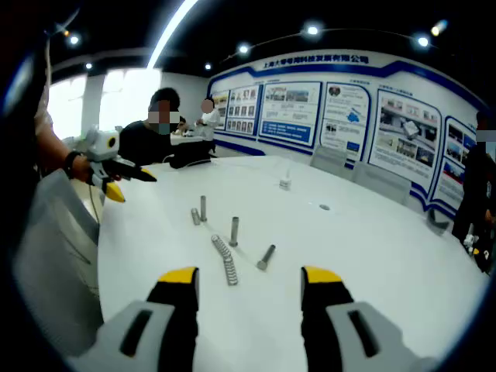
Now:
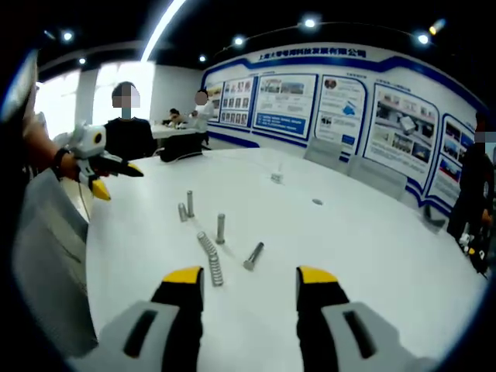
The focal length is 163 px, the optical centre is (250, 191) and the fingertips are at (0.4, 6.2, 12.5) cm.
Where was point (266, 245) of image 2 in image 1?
[277, 247]
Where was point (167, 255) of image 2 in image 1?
[181, 256]
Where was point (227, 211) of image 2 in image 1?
[239, 214]
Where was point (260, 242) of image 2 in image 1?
[271, 244]
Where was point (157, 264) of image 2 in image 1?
[168, 264]
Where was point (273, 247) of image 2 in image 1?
[284, 249]
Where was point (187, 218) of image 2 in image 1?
[200, 222]
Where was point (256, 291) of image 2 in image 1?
[268, 289]
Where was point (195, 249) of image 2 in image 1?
[209, 251]
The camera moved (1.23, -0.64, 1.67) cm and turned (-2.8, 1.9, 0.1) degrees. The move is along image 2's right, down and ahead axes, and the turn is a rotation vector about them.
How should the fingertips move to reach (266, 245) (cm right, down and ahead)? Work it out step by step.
In image 1: (277, 247)
Lens distortion: small
With the camera's turn undone = (277, 247) rotated by (2.8, -1.9, -0.1) degrees = (271, 238)
Shift in y = 238 − 245 = -7 px, too small to triangulate
Depth by eye ≈ 28.7 cm
Right of the camera ≈ 2.9 cm
Down from the camera ≈ 9.8 cm
From the fingertips = (right, down, depth) − fingertips = (2.9, 9.8, 28.7) − (0.4, 6.2, 12.5) = (2.5, 3.6, 16.2) cm
Would closing now pinch that exact spot? no
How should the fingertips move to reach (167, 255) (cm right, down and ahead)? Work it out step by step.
In image 1: (181, 256)
Lens distortion: too large to triangulate
Depth by eye ≈ 22.5 cm
Right of the camera ≈ -13.4 cm
Down from the camera ≈ 10.3 cm
From the fingertips = (right, down, depth) − fingertips = (-13.4, 10.3, 22.5) − (0.4, 6.2, 12.5) = (-13.8, 4.1, 10.0) cm
Would closing now pinch that exact spot? no
